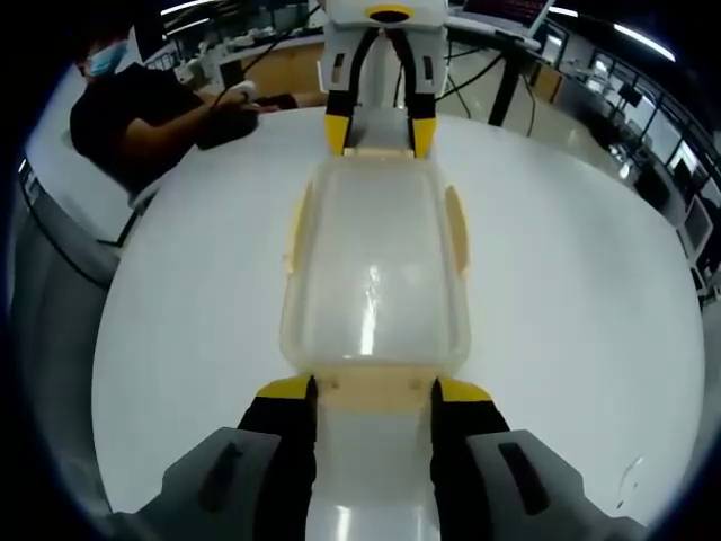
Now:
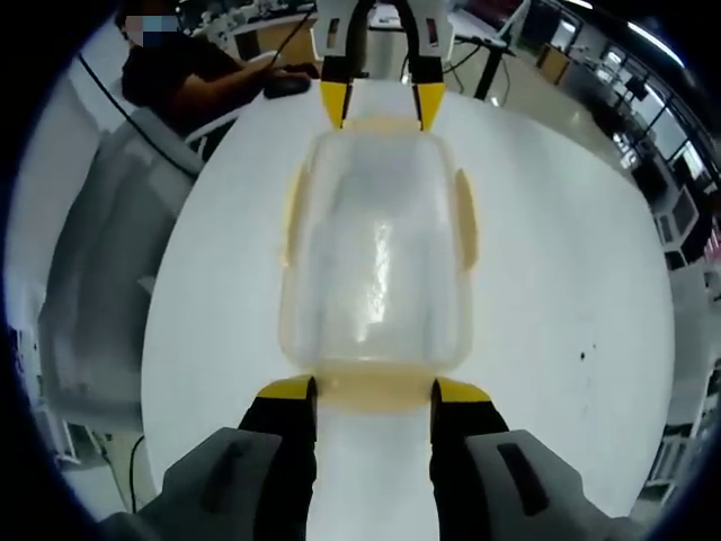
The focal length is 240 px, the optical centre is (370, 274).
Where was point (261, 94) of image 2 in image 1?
[195, 145]
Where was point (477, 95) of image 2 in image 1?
[490, 119]
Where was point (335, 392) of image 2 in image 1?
moved
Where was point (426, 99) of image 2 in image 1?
moved
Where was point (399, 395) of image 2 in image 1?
moved
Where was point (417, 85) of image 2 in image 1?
moved
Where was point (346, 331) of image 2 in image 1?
moved
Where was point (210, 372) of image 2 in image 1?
out of view
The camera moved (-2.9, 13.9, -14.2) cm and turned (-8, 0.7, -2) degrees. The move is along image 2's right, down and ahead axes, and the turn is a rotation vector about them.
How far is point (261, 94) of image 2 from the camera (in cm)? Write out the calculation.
Match in image 1: (195, 145)
Lens distortion: too large to triangulate
Estimated depth ~ 35.7 cm
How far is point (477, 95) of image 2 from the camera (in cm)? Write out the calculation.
Match in image 1: (490, 119)
Lens distortion: too large to triangulate
Estimated depth ~ 51.7 cm
